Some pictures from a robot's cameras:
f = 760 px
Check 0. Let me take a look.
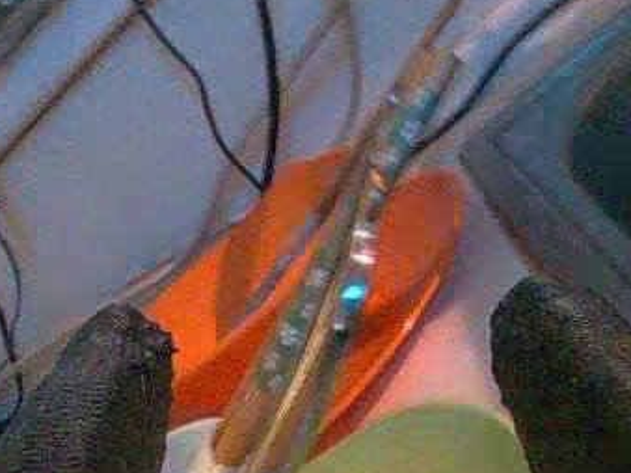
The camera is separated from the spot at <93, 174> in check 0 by 521 mm.
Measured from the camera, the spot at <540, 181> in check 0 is 352 mm away.
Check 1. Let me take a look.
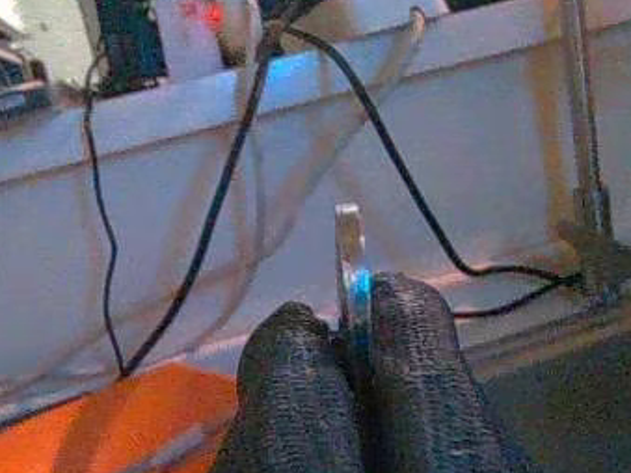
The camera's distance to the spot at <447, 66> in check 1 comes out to 559 mm.
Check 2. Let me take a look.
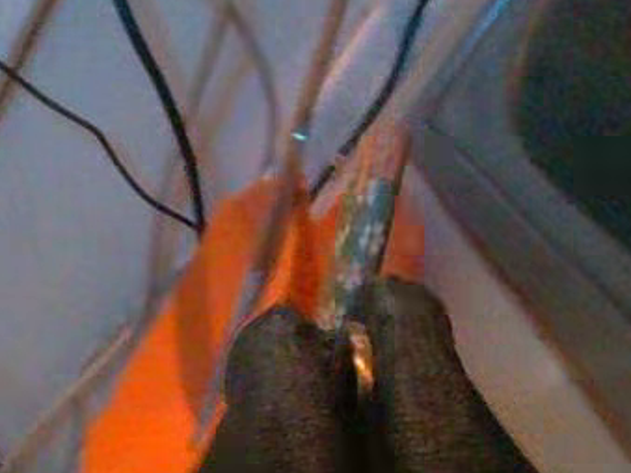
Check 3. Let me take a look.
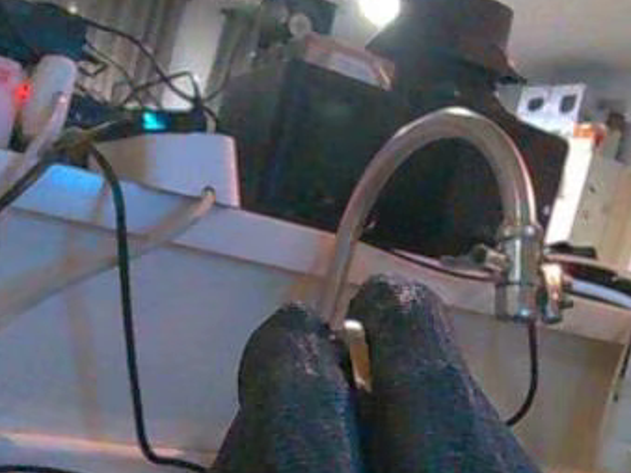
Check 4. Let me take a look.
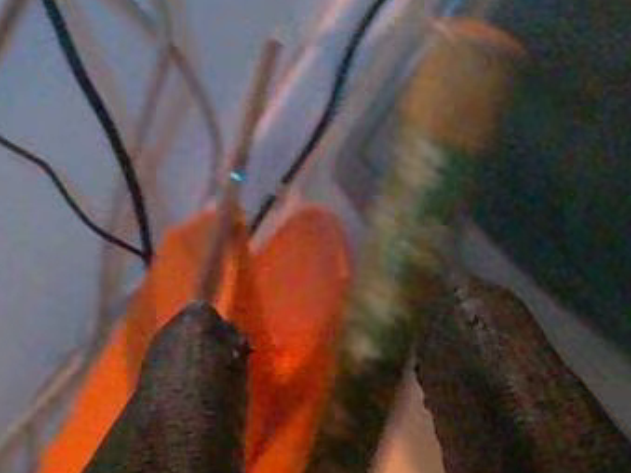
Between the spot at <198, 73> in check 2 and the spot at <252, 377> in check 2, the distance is 382 mm.
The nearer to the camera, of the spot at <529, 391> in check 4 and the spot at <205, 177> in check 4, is the spot at <529, 391> in check 4.
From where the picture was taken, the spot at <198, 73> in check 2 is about 439 mm away.
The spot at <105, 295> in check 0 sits 549 mm from the camera.
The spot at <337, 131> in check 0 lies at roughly 510 mm from the camera.
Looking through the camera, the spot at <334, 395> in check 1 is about 74 mm away.
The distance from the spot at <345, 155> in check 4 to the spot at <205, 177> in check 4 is 110 mm.
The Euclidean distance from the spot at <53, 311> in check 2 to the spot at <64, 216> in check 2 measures 69 mm.
